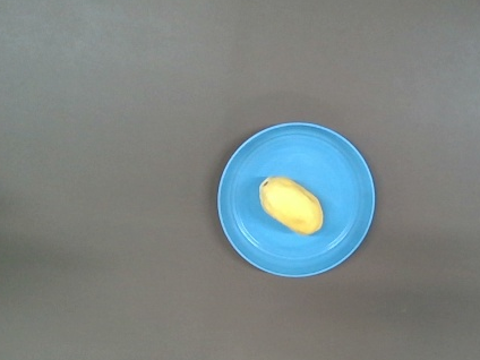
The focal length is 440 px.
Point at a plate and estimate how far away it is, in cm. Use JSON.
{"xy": [303, 152], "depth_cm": 55.7}
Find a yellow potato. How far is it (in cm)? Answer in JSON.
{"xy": [286, 202], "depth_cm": 51.5}
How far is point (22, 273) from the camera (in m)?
0.576
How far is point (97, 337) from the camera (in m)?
0.602
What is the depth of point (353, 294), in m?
0.610
